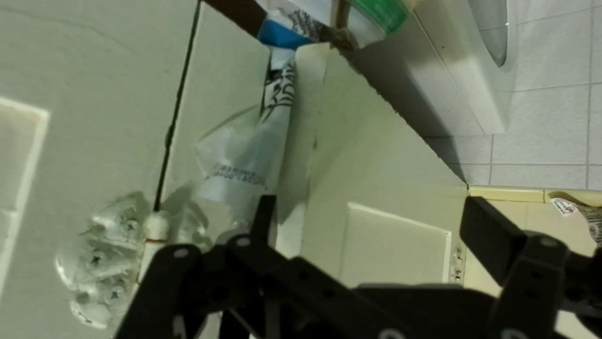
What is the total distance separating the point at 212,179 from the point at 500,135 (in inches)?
19.17

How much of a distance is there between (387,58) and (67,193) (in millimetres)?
297

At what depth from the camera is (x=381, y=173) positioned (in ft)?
0.85

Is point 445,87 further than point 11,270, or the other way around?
point 445,87

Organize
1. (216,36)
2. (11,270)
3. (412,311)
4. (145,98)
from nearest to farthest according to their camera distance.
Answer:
(412,311), (11,270), (145,98), (216,36)

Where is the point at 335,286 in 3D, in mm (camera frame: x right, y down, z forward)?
(8, 29, 87)

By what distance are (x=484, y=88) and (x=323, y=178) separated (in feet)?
0.93

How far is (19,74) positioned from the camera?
113 millimetres

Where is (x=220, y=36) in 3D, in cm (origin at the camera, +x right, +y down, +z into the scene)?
(-4.3, -6.9, 17.7)

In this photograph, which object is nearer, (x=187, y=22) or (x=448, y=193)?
(x=187, y=22)

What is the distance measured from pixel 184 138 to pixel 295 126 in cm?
6.1

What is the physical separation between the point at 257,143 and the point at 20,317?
11.3 cm

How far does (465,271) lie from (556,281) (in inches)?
19.43

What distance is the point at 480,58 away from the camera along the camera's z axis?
0.34 meters

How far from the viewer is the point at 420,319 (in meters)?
0.08

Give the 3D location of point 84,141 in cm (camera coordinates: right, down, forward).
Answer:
(-8.1, -1.1, 12.7)

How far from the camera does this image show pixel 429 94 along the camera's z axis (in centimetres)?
41.0

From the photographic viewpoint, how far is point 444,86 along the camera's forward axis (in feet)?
1.26

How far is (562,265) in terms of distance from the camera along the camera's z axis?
0.10m

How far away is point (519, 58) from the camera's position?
1.711ft

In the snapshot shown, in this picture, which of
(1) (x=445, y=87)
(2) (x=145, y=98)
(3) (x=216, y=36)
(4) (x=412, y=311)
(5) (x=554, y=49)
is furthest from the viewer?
(5) (x=554, y=49)

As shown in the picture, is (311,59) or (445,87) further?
(445,87)

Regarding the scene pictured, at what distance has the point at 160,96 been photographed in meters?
0.15
